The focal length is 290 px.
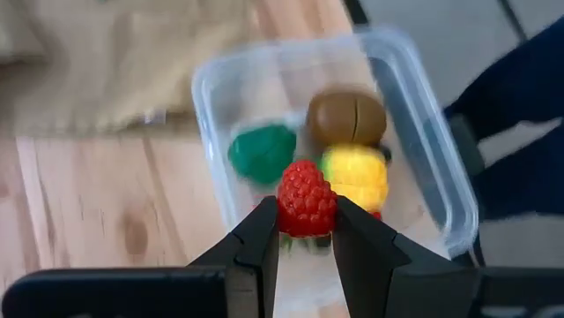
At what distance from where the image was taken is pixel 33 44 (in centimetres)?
22.8

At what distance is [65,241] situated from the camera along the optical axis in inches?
8.36

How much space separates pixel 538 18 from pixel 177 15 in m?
2.082

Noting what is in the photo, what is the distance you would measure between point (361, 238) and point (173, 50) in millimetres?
242

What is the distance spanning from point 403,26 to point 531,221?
1039 mm

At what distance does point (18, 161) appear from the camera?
0.717 feet

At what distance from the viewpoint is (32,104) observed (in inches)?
8.92

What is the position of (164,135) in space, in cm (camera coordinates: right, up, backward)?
(-10.1, 2.2, -24.2)

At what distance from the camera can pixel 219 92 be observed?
198 mm

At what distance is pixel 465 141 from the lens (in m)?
0.223

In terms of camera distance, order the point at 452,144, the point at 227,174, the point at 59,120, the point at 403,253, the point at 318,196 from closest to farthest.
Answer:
the point at 403,253 → the point at 318,196 → the point at 227,174 → the point at 452,144 → the point at 59,120

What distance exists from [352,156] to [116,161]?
18.8cm

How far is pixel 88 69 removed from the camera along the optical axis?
24.0 cm

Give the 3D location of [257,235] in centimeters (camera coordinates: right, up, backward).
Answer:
(-0.7, -1.9, -7.3)

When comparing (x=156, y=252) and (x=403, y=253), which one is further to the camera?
(x=156, y=252)

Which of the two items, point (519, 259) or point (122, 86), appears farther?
point (519, 259)

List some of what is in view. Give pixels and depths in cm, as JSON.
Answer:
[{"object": "box", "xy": [432, 159], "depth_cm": 22.1}, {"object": "red berry", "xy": [306, 199], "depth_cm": 9.8}]

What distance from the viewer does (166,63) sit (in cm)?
24.6
